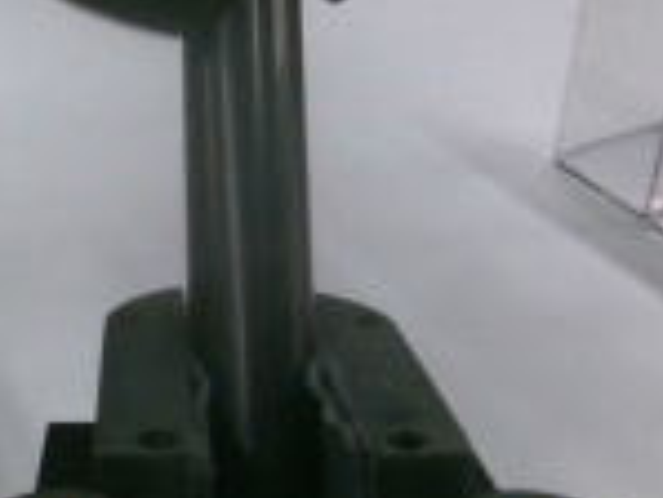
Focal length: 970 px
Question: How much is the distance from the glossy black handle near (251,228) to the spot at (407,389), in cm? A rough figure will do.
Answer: 2

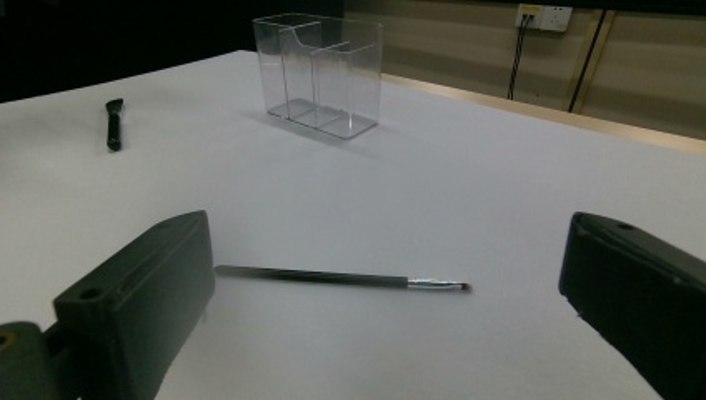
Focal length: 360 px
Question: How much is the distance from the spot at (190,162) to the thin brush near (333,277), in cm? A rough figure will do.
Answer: 20

